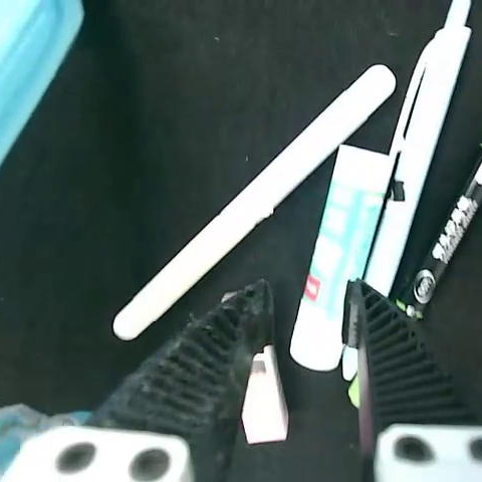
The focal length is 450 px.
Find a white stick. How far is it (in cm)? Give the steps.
Location: (254, 205)
Endpoints: (119, 337), (390, 71)
Size in the image = √((390 − 119)² + (337 − 71)²) = 380 px
Actual size ≈ 14.6 cm
Depth = focal length × actual size ÷ size in the image = 450 × 14.6 ÷ 380 = 17.3 cm
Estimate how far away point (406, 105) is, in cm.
16.6
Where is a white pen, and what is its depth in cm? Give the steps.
Location: (440, 62)
Endpoints: (393, 137), (434, 149)
Size in the image = √((434 − 393)² + (149 − 137)²) = 43 px
Actual size ≈ 1.5 cm
Depth = focal length × actual size ÷ size in the image = 450 × 1.5 ÷ 43 = 15.7 cm
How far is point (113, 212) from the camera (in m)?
0.179
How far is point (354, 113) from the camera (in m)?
0.164
